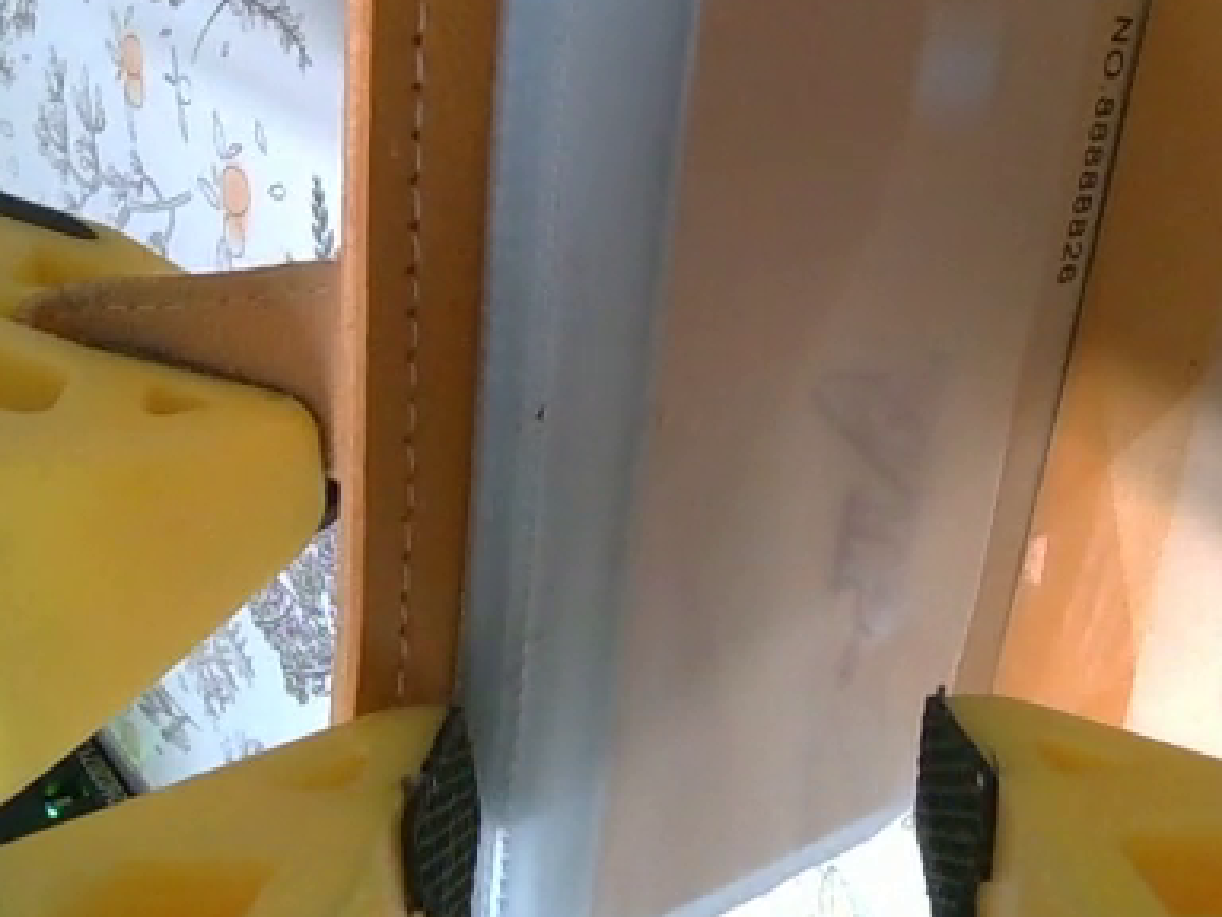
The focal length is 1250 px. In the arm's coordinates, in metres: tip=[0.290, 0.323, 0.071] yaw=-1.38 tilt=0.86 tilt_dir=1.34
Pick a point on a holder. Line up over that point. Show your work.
Holder: pixel (405, 157)
Spot straight below the gripper: (1013, 599)
Error right in the image ≈ -0.003 m
Error up in the image ≈ 0.045 m
Image right, in the arm's axes = (cos(yaw), sin(yaw)) = (cos(-1.38), sin(-1.38)) = (0.190, -0.982)
Image up, in the arm's axes = (-sin(yaw), cos(yaw)) = (0.982, 0.190)
Move = error right × image right + error up × image up = -0.003 × (0.190, -0.982) + 0.045 × (0.982, 0.190) = (0.044, 0.011) m
Target = tip + move = (0.290, 0.323) + (0.044, 0.011) = (0.334, 0.334) m
Distance to move = √(0.044² + 0.011²) = 0.045 m
Lined up to begin with (within 0.02 m)? 0.045 ≥ 0.02, so no
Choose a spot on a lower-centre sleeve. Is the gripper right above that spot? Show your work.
Lower-centre sleeve: pixel (596, 472)
Spot straight below the gripper: (1013, 599)
Error right in the image ≈ -0.004 m
Error up in the image ≈ 0.023 m
Image right, in the arm's axes = (cos(yaw), sin(yaw)) = (cos(-1.38), sin(-1.38)) = (0.190, -0.982)
Image up, in the arm's axes = (-sin(yaw), cos(yaw)) = (0.982, 0.190)
Move = error right × image right + error up × image up = -0.004 × (0.190, -0.982) + 0.023 × (0.982, 0.190) = (0.022, 0.008) m
Target = tip + move = (0.290, 0.323) + (0.022, 0.008) = (0.312, 0.331) m
Distance to move = √(0.022² + 0.008²) = 0.023 m
Lined up (within 0.02 m)? 0.023 ≥ 0.02, so no
